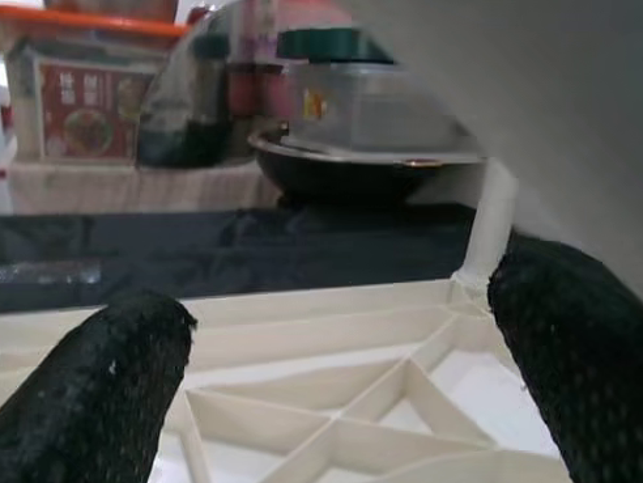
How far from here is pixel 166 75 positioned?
3.487 feet

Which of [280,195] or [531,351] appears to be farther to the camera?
[280,195]

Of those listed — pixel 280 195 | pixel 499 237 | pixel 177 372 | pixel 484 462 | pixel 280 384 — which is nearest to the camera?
pixel 177 372

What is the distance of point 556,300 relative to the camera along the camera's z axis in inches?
3.18

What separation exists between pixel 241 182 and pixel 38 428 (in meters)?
1.094

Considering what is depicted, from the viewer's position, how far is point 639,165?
2.17 inches

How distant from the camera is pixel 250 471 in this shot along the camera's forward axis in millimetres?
299

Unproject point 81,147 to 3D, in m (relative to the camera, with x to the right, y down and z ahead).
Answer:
(-0.474, -0.186, 1.049)

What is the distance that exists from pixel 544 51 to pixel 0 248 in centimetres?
69.0

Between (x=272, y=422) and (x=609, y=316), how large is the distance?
0.283 meters

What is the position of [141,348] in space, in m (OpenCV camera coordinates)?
(-0.027, 0.016, 0.080)

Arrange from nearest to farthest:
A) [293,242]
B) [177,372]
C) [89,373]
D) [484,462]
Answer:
[89,373]
[177,372]
[484,462]
[293,242]

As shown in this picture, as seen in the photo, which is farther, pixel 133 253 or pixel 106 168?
pixel 106 168

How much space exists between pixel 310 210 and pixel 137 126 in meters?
0.440

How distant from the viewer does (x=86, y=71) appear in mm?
1014

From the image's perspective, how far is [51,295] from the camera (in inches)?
19.67

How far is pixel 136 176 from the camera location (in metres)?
1.068

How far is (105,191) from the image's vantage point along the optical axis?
1.057m

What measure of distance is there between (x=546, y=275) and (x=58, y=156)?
1.121 m

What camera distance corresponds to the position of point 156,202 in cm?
109.2

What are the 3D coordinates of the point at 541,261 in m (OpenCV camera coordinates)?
(0.037, 0.003, 0.090)

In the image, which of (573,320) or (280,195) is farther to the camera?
(280,195)
